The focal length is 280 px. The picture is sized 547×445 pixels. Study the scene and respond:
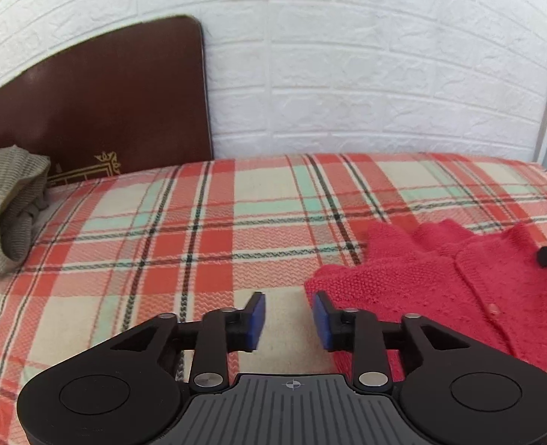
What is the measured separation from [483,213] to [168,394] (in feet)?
1.237

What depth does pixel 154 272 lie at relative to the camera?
9.52 inches

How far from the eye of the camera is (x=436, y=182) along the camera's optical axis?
342 millimetres

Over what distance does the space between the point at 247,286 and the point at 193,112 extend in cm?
30.0

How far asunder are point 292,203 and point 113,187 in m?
0.281

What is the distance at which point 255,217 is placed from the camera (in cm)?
30.4

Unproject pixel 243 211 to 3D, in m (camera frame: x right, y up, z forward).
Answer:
(-0.033, 0.012, 0.311)

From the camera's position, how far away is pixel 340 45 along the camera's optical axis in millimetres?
369

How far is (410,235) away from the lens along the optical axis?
0.259m

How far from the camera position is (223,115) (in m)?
0.424

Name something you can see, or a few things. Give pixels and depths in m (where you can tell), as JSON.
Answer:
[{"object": "red knitted cardigan", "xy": [448, 288], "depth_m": 0.185}, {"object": "grey-green striped garment", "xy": [6, 209]}, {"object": "brown headboard", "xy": [99, 103], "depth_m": 0.365}, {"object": "plaid blanket", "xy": [204, 239], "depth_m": 0.277}]

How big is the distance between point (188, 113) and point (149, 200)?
0.152 metres

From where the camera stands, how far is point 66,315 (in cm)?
19.7

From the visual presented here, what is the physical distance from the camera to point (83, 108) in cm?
36.3

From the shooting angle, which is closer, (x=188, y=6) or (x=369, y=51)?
(x=188, y=6)

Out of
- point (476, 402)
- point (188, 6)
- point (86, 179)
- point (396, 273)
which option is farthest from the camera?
point (86, 179)

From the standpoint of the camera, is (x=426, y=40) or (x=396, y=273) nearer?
(x=396, y=273)

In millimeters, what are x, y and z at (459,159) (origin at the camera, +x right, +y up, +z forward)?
(326, 115, 409)
